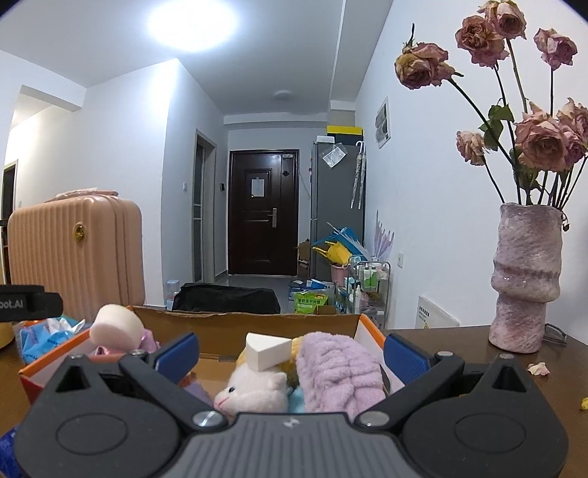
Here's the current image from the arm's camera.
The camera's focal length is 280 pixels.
what depth is the box near (254,323) at
Measure in feet. Just the number.
=> 1.2
Estimate the distance that separates the surface at (128,115) and the box near (254,323). Measure in feet. Just the number.
=> 10.2
how about the surface at (242,48), is it farther than 4 feet from the camera
Return a boolean.
=> True
is the surface at (447,427) behind the surface at (268,199) depth-wise
Return a boolean.
=> False
How far into the scene is the surface at (524,197), counting from the camera? Measure in feet. Just the number.
=> 1.1
Which object has the greater depth, the surface at (342,106) or the surface at (237,169)?
=> surface at (237,169)
